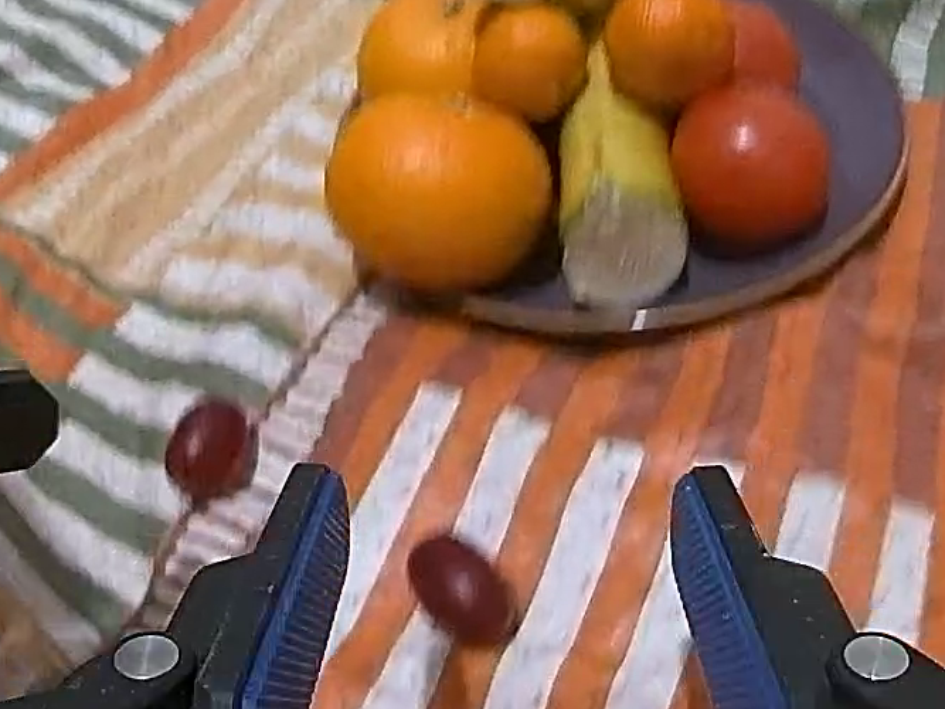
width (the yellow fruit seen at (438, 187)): 6.3 cm
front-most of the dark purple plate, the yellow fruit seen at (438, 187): The yellow fruit
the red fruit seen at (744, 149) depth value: 23.0 cm
